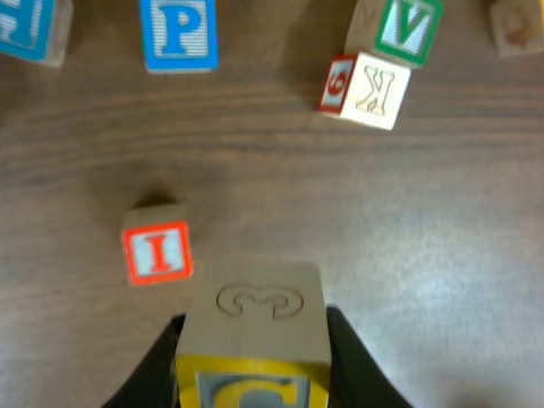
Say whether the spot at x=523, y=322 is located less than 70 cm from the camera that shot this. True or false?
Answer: true
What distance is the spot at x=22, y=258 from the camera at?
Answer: 18.5 cm
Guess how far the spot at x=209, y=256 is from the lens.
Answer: 21.4 cm
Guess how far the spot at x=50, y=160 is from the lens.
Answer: 17.6 cm
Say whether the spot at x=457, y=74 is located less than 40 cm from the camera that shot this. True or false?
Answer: true
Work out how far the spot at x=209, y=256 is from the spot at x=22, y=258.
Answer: 9.9 cm
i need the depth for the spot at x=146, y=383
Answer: 6.5 cm
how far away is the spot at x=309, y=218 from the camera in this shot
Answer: 22.5 cm
